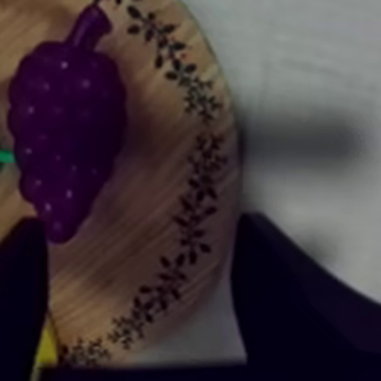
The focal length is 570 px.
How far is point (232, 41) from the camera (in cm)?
33.6
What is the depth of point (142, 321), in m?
0.357
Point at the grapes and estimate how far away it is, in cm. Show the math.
Location: (65, 128)
Endpoints: (12, 136), (126, 115)
Span in pixels = √((126 - 12)² + (136 - 115)²) = 116 px
Actual span ≈ 6.5 cm
Distance = focal length · actual span / span in pixels = 570 · 6.5 / 116 = 31.9 cm
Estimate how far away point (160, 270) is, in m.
0.352
